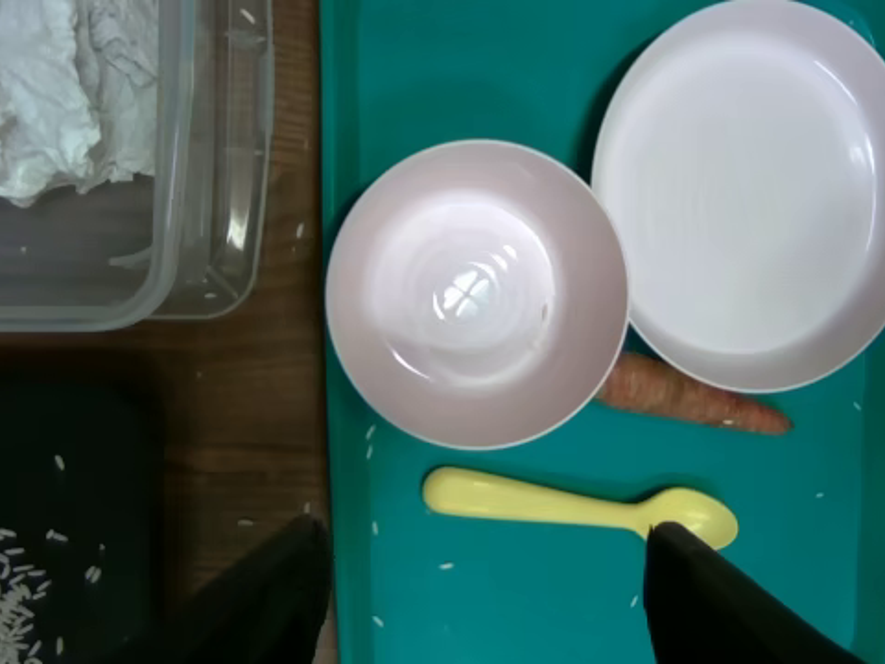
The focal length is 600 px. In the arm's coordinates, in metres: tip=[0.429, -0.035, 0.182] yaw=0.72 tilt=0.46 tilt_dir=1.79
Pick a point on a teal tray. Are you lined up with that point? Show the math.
Teal tray: at (445, 71)
Spot straight below the gripper: (400, 395)
Offset right in the picture: about 0.023 m
Offset up in the picture: about 0.141 m
Picture right, in the arm's axes = (cos(yaw), sin(yaw)) = (cos(0.72), sin(0.72)) = (0.752, 0.659)
Picture up, in the arm's axes = (-sin(yaw), cos(yaw)) = (-0.659, 0.752)
Move = offset right * picture right + offset up * picture up = 0.023 * (0.752, 0.659) + 0.141 * (-0.659, 0.752) = (-0.076, 0.121) m
Target = tip + move = (0.429, -0.035) + (-0.076, 0.121) = (0.353, 0.086) m
Distance to move = sqrt((-0.076)^2 + 0.121^2) = 0.143 m
Lined up (within 0.02 m)? 0.143 >= 0.02, so no
